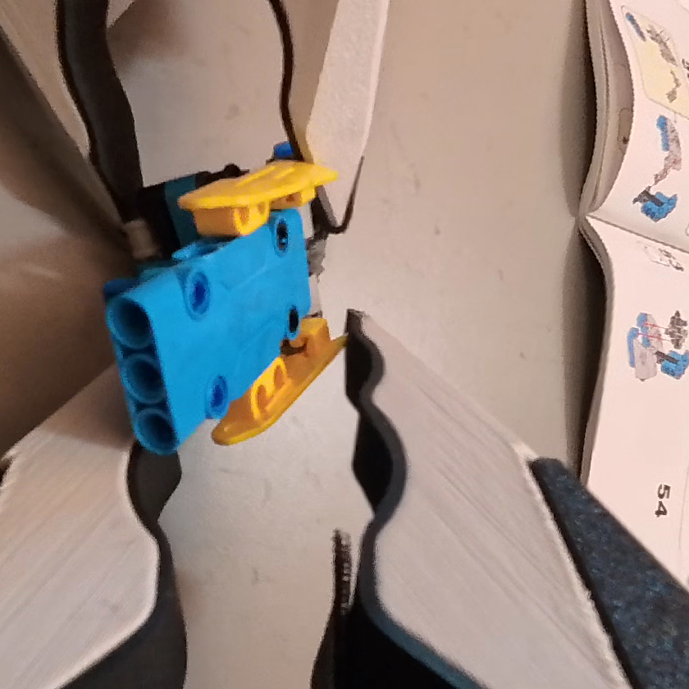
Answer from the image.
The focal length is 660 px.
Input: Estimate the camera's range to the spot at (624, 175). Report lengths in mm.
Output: 251 mm from the camera.
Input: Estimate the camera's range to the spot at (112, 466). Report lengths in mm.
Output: 88 mm from the camera.
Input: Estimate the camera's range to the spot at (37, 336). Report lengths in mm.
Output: 144 mm from the camera.
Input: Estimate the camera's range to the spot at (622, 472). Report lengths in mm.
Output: 246 mm from the camera.
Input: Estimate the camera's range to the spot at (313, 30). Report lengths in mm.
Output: 114 mm from the camera.
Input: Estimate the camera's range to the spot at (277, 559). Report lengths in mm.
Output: 171 mm from the camera.
